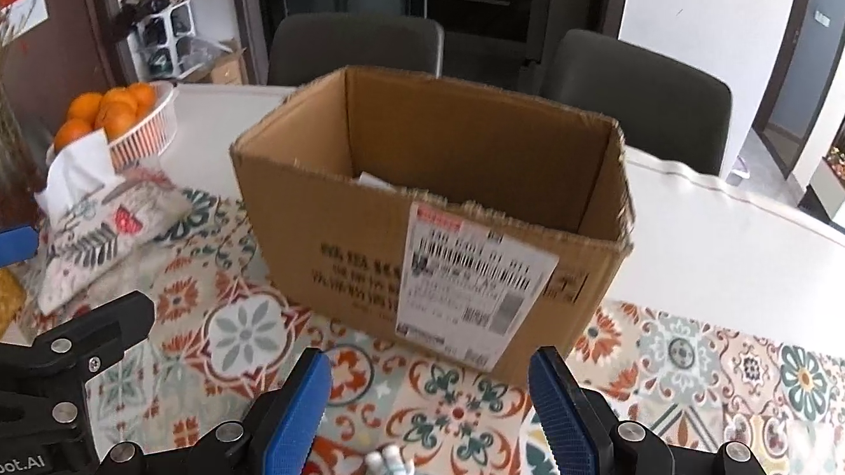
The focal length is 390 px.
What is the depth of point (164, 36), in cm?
132.7
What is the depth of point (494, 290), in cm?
20.9
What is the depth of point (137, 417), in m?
0.24
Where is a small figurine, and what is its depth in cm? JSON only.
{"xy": [390, 474], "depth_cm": 21.6}
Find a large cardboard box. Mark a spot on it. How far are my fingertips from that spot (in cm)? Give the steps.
Where the fingertips would meet: at (432, 361), depth: about 12.9 cm
Large cardboard box: at (538, 255), depth: about 18.0 cm
Forward = object depth - fingertip depth = 18.0 - 12.9 = 5.1 cm
Right of the fingertips: about 5.0 cm
Down from the fingertips: about -3.5 cm
Total distance = sqrt(forward^2 + right^2 + down^2) = sqrt(5.1^2 + 5.0^2 + (-3.5)^2) = 8.0 cm
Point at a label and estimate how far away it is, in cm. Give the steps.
Position in the image: (471, 285)
Edge pixels: (403, 265), (526, 315)
Size in pixels = sqrt((526 - 403)^2 + (315 - 265)^2) = 133 px
True size: about 7.5 cm
Distance from the camera = focal length * true size / size in pixels = 390 * 7.5 / 133 = 22.0 cm
